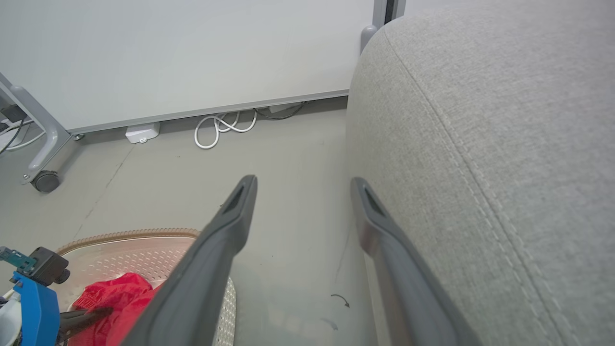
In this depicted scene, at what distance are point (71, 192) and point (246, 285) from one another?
0.592m

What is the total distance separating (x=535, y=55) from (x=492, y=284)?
0.171 metres

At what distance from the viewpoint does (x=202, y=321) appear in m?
0.059

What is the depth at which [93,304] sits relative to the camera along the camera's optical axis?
0.322 m

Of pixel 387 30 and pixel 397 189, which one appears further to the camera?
pixel 387 30

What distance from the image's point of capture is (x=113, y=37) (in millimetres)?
515

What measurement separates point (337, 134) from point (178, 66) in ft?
1.463

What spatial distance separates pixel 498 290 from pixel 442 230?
39 mm

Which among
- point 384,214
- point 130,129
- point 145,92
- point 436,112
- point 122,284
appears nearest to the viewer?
point 384,214

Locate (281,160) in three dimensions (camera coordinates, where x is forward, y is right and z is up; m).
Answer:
(0.617, -0.062, 0.031)

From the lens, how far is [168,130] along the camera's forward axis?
0.761m

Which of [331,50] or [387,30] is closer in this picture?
[387,30]

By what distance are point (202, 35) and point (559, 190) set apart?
25.33 inches

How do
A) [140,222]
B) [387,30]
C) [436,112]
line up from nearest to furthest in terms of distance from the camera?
[436,112] → [387,30] → [140,222]

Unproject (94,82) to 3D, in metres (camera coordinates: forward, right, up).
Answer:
(0.593, -0.552, 0.235)

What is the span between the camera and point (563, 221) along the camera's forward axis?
97 millimetres

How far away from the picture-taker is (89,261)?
1.156ft

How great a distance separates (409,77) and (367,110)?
6.2 cm

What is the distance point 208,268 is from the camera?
6.5 cm

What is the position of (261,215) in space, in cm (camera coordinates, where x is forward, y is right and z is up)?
(51.3, -9.6, -9.5)

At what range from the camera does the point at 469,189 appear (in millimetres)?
129

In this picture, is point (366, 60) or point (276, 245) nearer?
point (366, 60)

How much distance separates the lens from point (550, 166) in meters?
0.111
